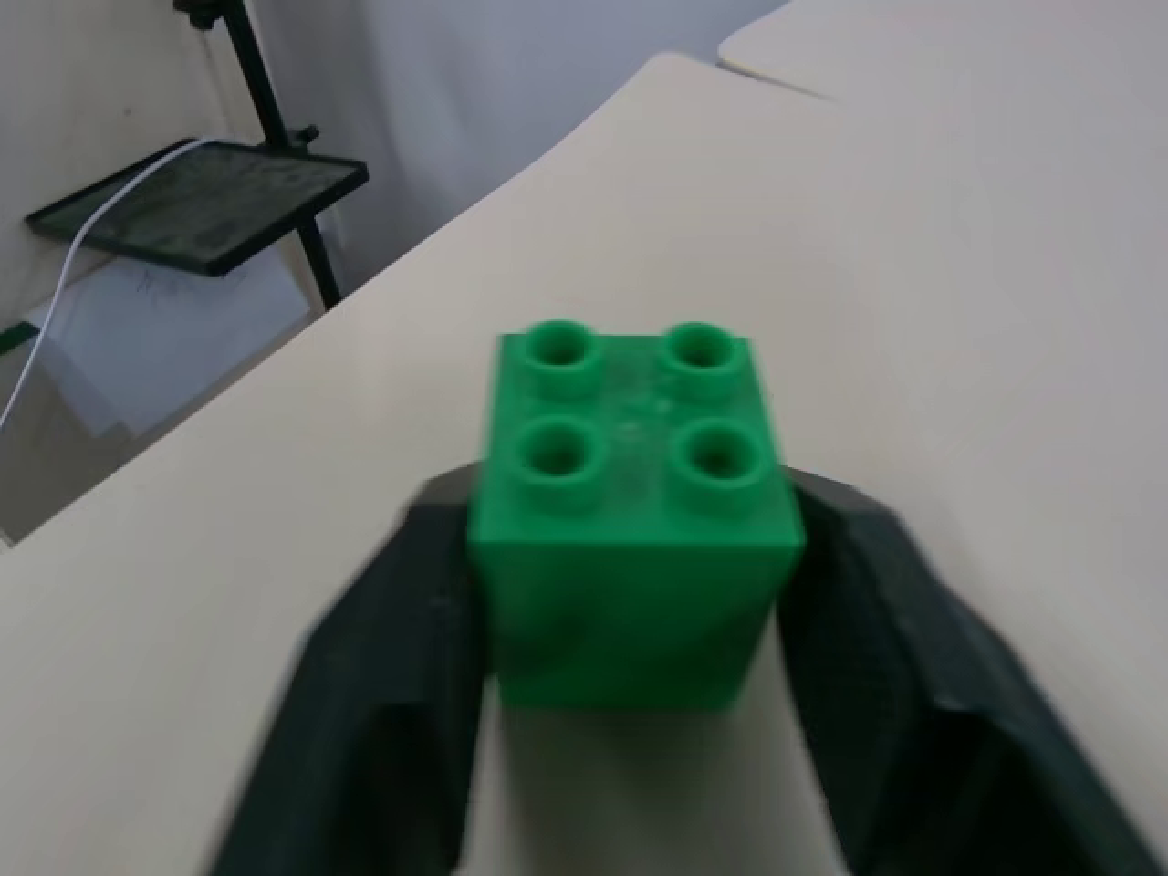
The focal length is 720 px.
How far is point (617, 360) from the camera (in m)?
0.088
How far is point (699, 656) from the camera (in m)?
0.084
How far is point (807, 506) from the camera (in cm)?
8.0
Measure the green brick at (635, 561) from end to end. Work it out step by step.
Actual span ≈ 4.6 cm
Opposite edges: (634, 707), (639, 337)
Span in the image = √((639 - 634)² + (707 - 337)²) = 370 px
